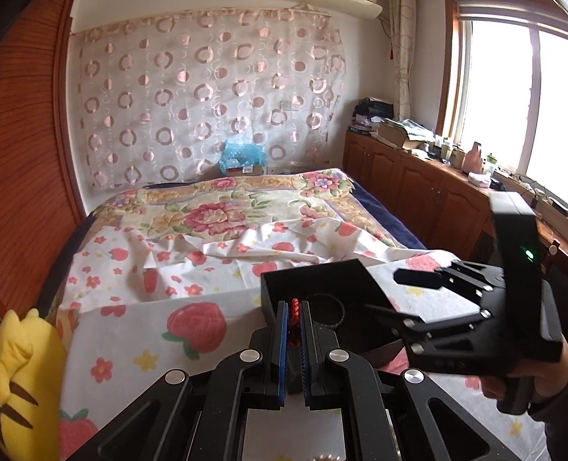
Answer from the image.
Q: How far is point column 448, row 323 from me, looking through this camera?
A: Approximately 0.13 m.
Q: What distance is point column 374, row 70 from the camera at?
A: That's 1.83 m.
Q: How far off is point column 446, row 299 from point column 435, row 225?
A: ~1.25 m
